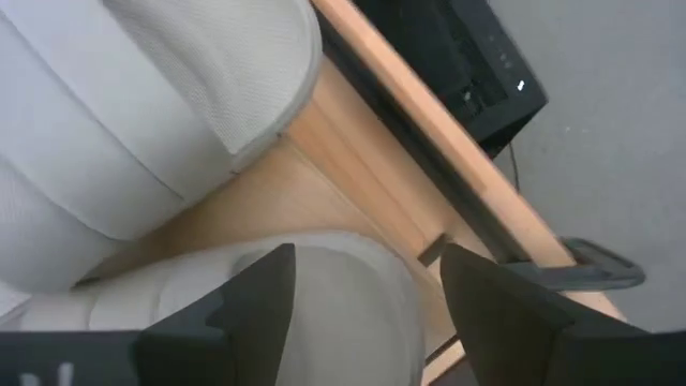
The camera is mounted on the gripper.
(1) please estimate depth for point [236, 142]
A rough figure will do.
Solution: 13 centimeters
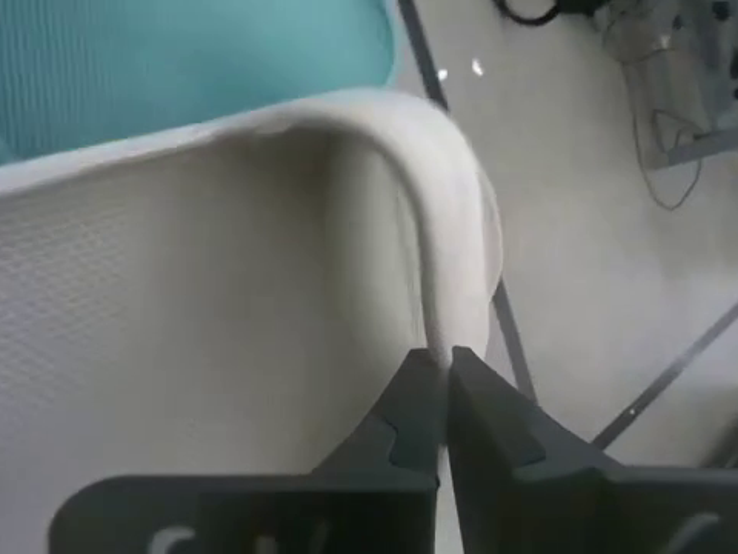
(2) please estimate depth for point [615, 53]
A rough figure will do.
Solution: 211 centimeters
